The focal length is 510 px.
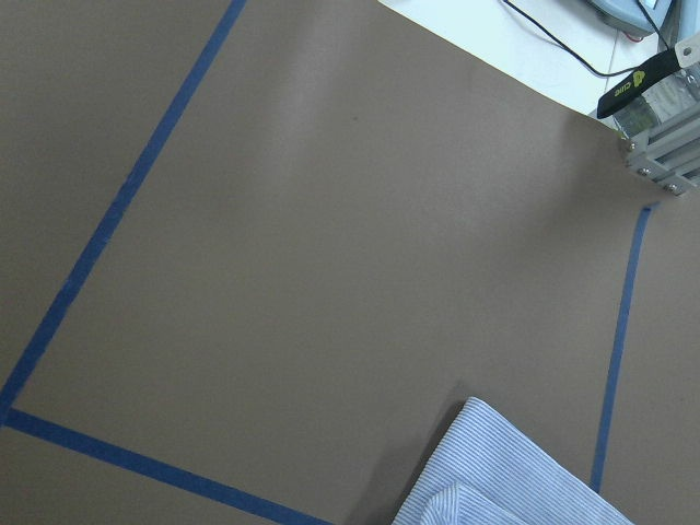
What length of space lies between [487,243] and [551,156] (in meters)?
0.11

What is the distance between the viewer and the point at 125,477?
298 mm

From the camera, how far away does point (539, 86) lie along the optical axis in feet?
2.03

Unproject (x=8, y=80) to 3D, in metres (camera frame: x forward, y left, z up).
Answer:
(0.333, 0.225, 0.122)

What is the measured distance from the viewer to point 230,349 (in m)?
0.33

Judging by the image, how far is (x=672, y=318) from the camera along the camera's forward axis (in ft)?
1.48

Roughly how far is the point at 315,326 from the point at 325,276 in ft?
0.12

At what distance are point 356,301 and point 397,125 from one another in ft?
0.50

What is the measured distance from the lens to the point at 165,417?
31.2 cm

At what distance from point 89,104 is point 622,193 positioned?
1.474 ft

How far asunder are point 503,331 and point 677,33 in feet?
1.84

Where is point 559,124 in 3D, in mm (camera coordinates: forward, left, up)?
(468, -192, 130)

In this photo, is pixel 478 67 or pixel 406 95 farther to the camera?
pixel 478 67

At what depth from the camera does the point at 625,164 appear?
478 mm

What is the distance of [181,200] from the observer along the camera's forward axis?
347 millimetres

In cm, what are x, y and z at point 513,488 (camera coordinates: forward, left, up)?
(36.4, -11.7, -16.0)

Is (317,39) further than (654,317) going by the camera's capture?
No

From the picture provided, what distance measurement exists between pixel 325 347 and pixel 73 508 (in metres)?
0.17

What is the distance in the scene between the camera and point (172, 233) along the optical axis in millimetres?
341

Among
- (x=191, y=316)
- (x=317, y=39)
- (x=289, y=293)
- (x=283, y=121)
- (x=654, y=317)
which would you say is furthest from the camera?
(x=654, y=317)

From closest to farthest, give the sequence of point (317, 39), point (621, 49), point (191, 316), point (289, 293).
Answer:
point (191, 316)
point (289, 293)
point (317, 39)
point (621, 49)

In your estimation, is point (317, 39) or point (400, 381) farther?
point (317, 39)

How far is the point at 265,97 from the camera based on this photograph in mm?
386
